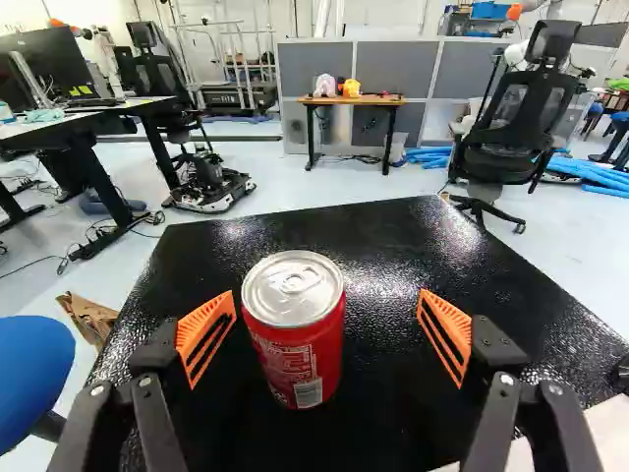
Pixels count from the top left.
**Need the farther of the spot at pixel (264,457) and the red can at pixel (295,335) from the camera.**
The spot at pixel (264,457).

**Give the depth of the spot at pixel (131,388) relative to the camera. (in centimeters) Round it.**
10 cm.

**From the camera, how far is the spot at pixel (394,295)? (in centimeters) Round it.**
25 cm.

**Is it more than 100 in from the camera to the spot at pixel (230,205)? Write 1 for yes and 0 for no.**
0

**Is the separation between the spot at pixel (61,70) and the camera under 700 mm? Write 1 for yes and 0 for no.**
0

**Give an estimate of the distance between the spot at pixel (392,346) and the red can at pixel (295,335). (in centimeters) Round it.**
12 cm.

